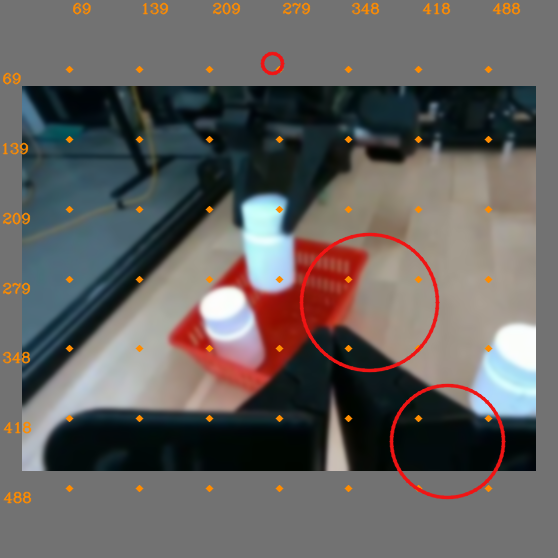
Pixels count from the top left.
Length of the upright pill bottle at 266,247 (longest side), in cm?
7.6 centimetres.
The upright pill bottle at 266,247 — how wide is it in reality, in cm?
3.8 centimetres.
